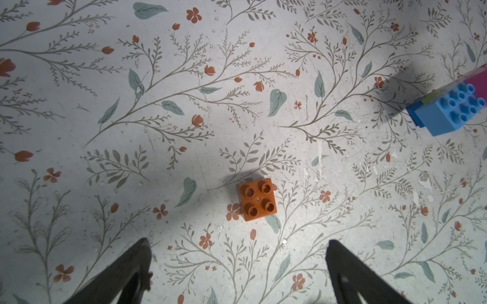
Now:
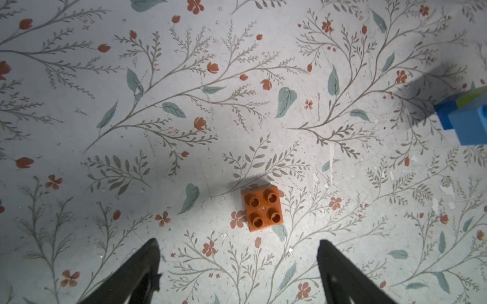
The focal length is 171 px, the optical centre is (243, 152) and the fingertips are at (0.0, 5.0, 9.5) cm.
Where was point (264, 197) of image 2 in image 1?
[259, 188]
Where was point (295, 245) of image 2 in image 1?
[288, 237]
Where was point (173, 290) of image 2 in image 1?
[169, 284]
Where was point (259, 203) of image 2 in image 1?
[254, 193]
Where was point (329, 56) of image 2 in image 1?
[314, 63]
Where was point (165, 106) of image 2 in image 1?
[165, 104]
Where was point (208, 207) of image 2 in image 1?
[205, 200]
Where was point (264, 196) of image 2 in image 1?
[259, 187]
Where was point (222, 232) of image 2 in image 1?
[218, 225]
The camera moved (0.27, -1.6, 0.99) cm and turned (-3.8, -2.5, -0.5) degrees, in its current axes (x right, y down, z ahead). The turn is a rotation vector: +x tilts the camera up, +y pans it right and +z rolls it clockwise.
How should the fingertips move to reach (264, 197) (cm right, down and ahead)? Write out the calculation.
In image 1: (259, 188)
Lens distortion: small
With the camera's turn undone = (259, 188) rotated by (3.8, 2.5, 0.5) degrees = (266, 177)
Parallax in y = 177 - 197 = -20 px
Pixels from centre = 177 - 152 = 25 px
Depth = (focal length * move down - pixels from centre * move ahead) / parallax = (171 * (-1.6) - 25 * 0.99) / (-20) = (-273.6 - 24.75) / (-20) = -298.35 / (-20) = 14.9 cm
Right of the camera ~ 1.8 cm
Down from the camera ~ 3.7 cm
From the fingertips = (right, down, depth) - fingertips = (1.8, 3.7, 14.9) - (0.0, 5.0, 9.5) = (1.8, -1.3, 5.4) cm
Between the fingers? no
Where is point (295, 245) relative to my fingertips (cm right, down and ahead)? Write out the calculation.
In image 1: (288, 237)
Lens distortion: small
With the camera's turn undone = (288, 237) rotated by (3.8, 2.5, 0.5) degrees = (294, 225)
Parallax in y = 225 - 245 = -20 px
Pixels from centre = 225 - 152 = 73 px
Depth = (focal length * move down - pixels from centre * move ahead) / parallax = (171 * (-1.6) - 73 * 0.99) / (-20) = (-273.6 - 72.27) / (-20) = -345.87 / (-20) = 17.3 cm
Right of the camera ~ 5.2 cm
Down from the camera ~ 8.9 cm
From the fingertips = (right, down, depth) - fingertips = (5.2, 8.9, 17.3) - (0.0, 5.0, 9.5) = (5.2, 3.9, 7.8) cm
Between the fingers? no
